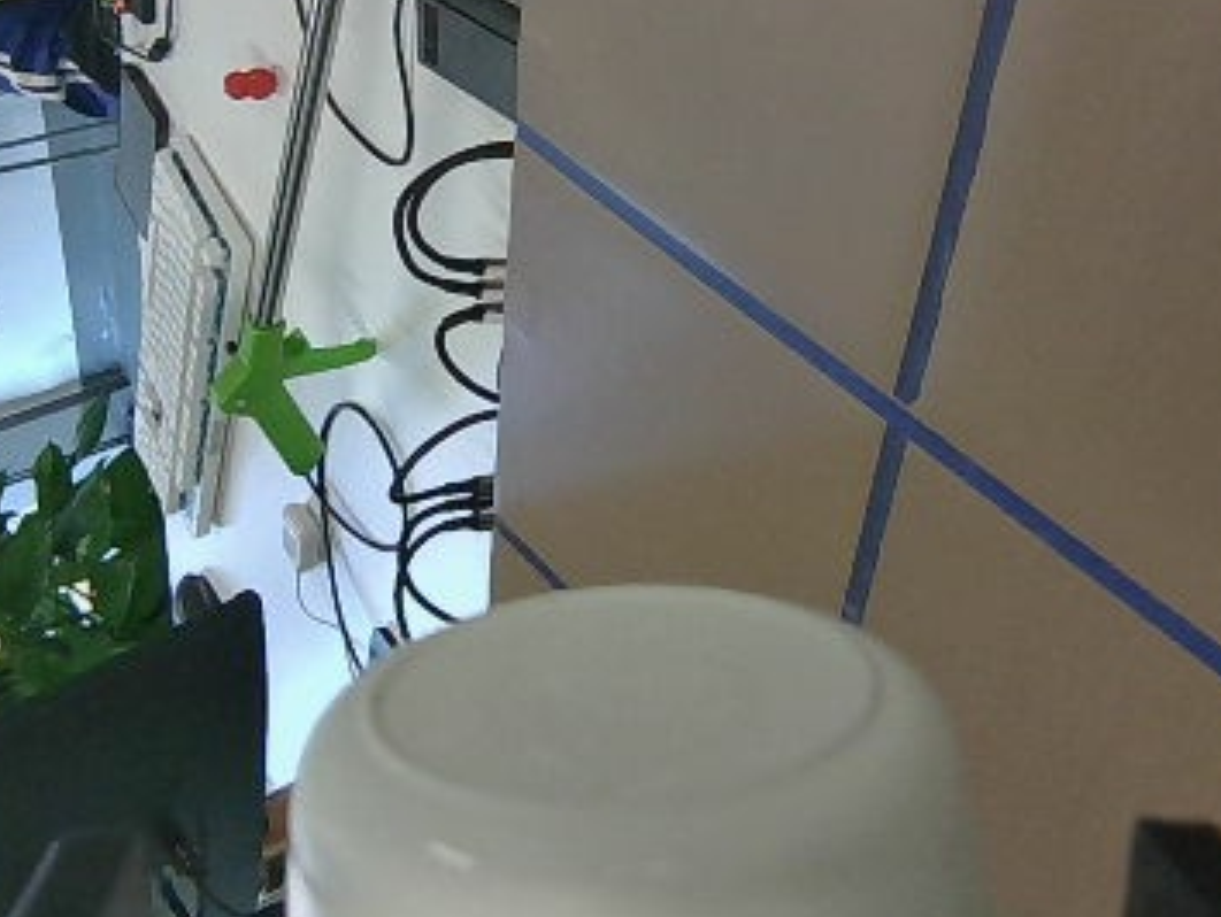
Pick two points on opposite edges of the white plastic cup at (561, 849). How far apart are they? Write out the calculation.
Physical span ~ 5.6 cm
Edge pixels: (291, 849), (974, 849)
Span in the image = 974 - 291 = 683 px
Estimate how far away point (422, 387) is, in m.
1.041
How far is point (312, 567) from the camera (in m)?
1.301
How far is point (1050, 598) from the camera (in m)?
0.533
